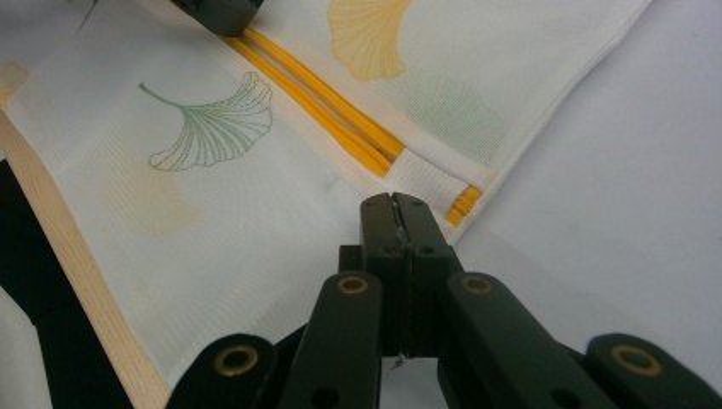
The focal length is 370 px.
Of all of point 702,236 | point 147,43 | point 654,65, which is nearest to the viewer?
point 702,236

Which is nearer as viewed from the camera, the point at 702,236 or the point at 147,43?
the point at 702,236

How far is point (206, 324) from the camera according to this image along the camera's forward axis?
108mm

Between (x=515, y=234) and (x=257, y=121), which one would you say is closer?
(x=515, y=234)

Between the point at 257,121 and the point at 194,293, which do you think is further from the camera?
the point at 257,121

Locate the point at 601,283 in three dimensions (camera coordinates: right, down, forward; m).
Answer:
(0.062, 0.020, 0.094)

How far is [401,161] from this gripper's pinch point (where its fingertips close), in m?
0.021

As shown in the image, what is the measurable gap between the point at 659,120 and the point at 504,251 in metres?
0.062

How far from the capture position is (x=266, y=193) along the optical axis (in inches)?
4.86

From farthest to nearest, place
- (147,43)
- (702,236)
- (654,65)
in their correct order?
(147,43)
(654,65)
(702,236)

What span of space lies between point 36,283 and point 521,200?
170mm

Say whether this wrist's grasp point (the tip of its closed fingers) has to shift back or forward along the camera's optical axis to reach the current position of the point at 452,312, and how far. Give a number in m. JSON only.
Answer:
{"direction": "back", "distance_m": 0.050}

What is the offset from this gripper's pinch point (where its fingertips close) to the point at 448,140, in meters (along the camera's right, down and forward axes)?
(0.019, -0.026, 0.004)

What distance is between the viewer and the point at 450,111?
12.1 cm

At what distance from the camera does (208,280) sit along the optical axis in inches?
4.58

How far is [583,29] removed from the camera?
12.5cm

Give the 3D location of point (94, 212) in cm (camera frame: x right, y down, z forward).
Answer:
(-9.9, 0.3, 13.7)

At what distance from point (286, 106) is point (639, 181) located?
11.4 cm

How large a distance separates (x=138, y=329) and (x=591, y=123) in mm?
153

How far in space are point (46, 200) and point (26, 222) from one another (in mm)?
12

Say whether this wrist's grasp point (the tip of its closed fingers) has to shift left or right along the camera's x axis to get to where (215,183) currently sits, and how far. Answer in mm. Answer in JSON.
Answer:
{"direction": "left", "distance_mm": 60}

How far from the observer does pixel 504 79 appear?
12.2 cm

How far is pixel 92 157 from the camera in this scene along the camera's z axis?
14.8 centimetres

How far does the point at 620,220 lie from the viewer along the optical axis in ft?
0.326

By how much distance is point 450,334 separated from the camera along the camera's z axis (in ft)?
0.219

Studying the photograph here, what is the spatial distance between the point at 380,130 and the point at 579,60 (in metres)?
0.069

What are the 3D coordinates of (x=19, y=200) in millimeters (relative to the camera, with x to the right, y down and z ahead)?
(-139, -2, 150)
